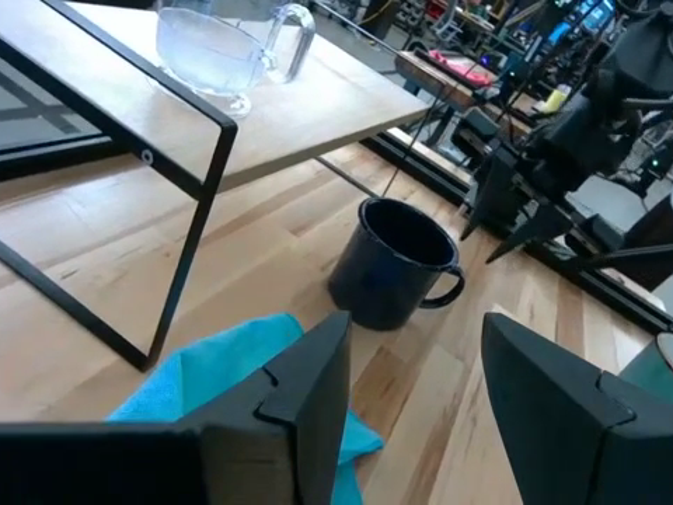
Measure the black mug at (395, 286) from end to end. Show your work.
Actual size ~ 12.1 cm
Edges: (377, 329), (425, 215)
Size in pixels = sqrt((425 - 377)**2 + (329 - 215)**2) = 124 px
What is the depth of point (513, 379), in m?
0.09
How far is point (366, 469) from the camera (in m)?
0.32
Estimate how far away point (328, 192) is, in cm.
59.9
